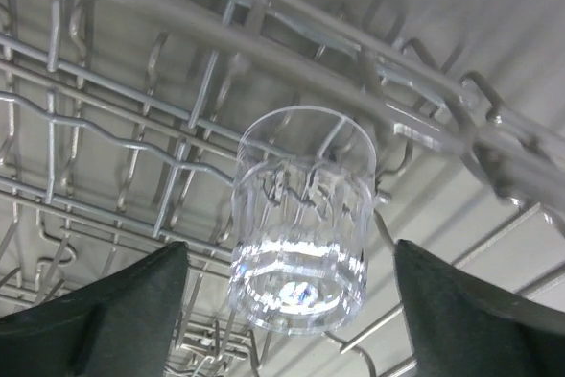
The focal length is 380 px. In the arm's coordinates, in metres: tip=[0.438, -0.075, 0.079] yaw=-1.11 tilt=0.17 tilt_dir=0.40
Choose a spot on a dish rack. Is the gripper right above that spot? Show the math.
Dish rack: pixel (530, 167)
Spot straight below the gripper: (290, 249)
Error right in the picture ≈ 0.051 m
Error up in the picture ≈ 0.066 m
Picture right, in the arm's axes = (cos(yaw), sin(yaw)) = (cos(-1.11), sin(-1.11)) = (0.445, -0.896)
Picture up, in the arm's axes = (-sin(yaw), cos(yaw)) = (0.896, 0.445)
Move = error right * picture right + error up * picture up = 0.051 * (0.445, -0.896) + 0.066 * (0.896, 0.445) = (0.082, -0.016) m
Target = tip + move = (0.438, -0.075) + (0.082, -0.016) = (0.520, -0.091) m
Distance to move = sqrt(0.082^2 + (-0.016)^2) = 0.084 m
Lined up (within 0.02 m)? 0.084 >= 0.02, so no
